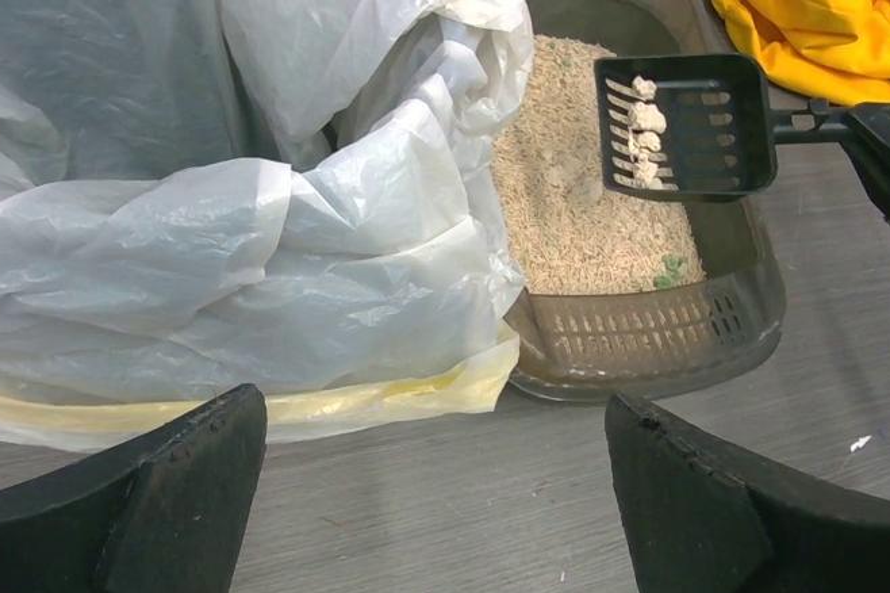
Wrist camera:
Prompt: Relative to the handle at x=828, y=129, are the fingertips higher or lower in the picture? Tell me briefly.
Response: The fingertips are lower in the picture.

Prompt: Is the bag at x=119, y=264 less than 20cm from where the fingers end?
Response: Yes

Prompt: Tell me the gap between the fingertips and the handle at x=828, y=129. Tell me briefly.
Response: About 36.7cm from the handle at x=828, y=129.

